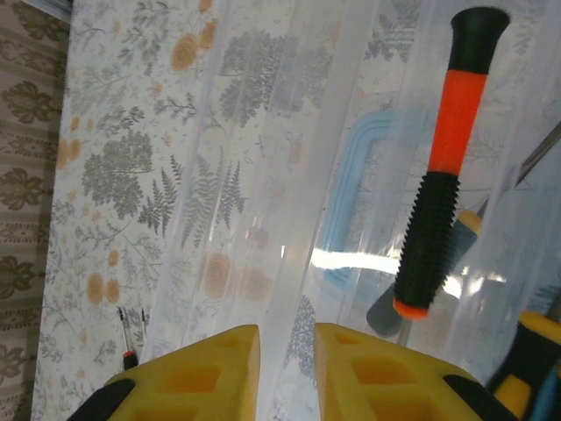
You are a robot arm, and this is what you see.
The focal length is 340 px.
Point (x=117, y=47) has a depth from the camera of 0.441m.
Looking through the camera, point (x=0, y=122) is about 0.522m away.
Looking through the camera, point (x=83, y=266) is about 0.448m away.
Point (x=416, y=243) is at a depth of 0.108m.
